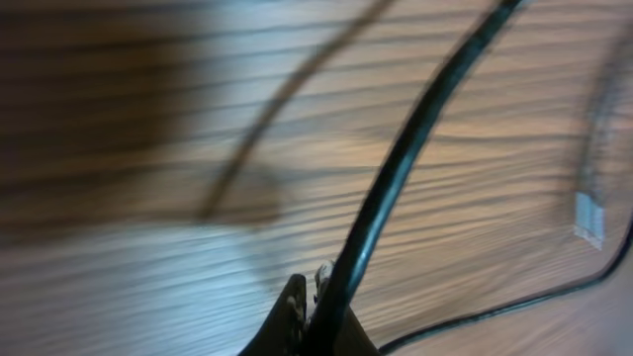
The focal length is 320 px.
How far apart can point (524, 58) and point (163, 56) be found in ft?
0.433

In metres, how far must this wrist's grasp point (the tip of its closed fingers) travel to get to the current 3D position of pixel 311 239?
0.026

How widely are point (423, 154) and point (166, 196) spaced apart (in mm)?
92

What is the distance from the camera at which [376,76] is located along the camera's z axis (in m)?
0.104

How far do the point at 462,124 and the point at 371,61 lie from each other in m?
0.050

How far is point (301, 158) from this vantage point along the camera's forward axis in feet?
0.341

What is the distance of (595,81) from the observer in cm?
15.2

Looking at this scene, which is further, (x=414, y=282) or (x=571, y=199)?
(x=571, y=199)

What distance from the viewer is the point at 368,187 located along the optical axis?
120 millimetres

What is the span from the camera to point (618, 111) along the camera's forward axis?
0.170 metres

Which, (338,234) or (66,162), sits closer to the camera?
(66,162)

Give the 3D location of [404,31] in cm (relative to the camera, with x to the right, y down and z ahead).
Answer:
(2.7, -4.7, 10.2)

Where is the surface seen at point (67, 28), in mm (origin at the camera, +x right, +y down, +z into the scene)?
(-54, -33, 69)

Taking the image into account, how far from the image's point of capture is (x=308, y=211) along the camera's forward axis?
0.113 meters

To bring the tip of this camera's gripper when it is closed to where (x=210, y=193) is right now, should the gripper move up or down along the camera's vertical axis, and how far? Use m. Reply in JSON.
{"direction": "up", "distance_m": 0.029}

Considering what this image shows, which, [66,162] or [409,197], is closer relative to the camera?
[66,162]

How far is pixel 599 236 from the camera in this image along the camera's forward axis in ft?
0.719

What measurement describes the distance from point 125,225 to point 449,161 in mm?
118

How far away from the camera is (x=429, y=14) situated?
103mm

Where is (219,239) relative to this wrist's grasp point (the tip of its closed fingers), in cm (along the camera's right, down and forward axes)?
(-3.1, -1.4, 0.8)

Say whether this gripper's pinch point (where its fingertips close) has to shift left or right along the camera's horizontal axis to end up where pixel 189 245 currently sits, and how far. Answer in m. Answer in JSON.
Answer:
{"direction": "left", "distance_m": 0.039}

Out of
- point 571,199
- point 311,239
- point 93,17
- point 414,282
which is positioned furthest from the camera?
point 571,199

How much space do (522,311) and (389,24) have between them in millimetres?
213

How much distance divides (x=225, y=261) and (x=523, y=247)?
16.8 centimetres

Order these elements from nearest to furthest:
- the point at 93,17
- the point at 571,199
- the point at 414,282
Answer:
the point at 93,17, the point at 414,282, the point at 571,199

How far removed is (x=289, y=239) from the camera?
11.4 cm

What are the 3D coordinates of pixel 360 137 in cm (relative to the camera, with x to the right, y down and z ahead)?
(1.5, -1.4, 11.0)
